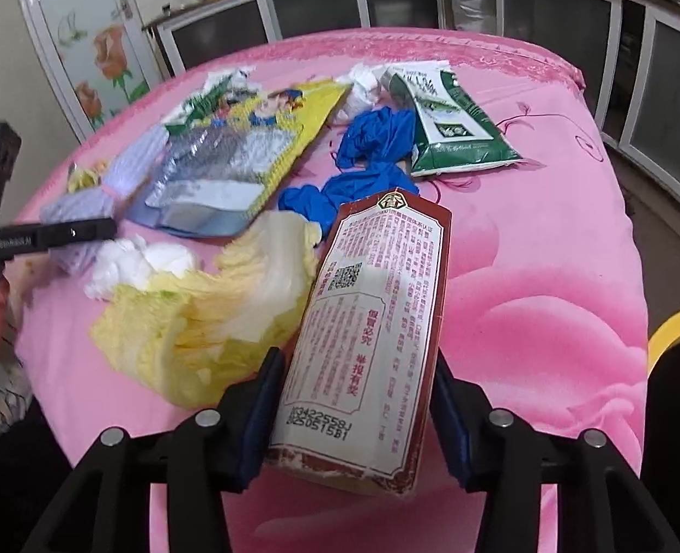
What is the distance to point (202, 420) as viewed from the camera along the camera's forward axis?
0.075m

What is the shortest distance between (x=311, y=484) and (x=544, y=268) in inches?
6.29

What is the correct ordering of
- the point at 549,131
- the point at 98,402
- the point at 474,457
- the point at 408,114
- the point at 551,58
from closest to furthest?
the point at 474,457
the point at 98,402
the point at 408,114
the point at 549,131
the point at 551,58

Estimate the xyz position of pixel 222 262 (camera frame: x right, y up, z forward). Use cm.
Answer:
(-6.9, 0.8, 18.8)

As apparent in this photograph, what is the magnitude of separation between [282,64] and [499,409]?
594 mm

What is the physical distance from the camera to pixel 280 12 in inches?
44.90

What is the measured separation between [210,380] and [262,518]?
61 millimetres

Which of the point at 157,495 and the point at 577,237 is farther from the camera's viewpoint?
the point at 577,237

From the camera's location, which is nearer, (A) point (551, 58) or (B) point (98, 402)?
(B) point (98, 402)

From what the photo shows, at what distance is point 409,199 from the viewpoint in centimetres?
13.5

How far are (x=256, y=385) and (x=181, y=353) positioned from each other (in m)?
0.056

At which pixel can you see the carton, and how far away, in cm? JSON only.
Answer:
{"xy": [376, 328], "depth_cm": 9.6}

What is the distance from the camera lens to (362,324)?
0.097 metres

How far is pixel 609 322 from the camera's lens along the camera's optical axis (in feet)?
0.435

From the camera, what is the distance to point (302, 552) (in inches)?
3.76

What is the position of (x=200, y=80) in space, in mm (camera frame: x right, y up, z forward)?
(-275, 376, 529)

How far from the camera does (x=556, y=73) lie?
342 mm

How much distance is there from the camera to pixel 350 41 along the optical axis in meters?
0.514
